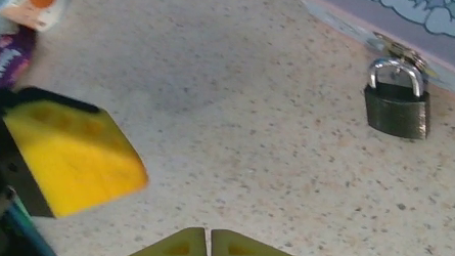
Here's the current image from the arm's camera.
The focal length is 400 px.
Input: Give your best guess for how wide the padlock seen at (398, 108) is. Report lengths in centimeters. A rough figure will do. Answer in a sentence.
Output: The padlock seen at (398, 108) is approximately 3 cm in width.
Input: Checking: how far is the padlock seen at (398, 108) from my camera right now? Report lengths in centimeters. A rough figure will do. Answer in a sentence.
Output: Looking through the camera, the padlock seen at (398, 108) is about 20 cm away.
